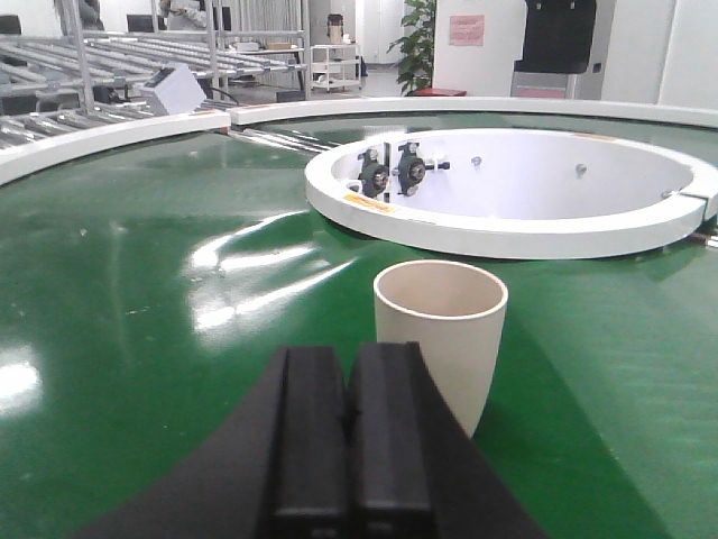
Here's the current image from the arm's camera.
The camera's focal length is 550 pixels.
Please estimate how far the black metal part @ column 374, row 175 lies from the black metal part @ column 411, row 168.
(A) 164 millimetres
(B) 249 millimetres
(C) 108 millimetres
(C) 108 millimetres
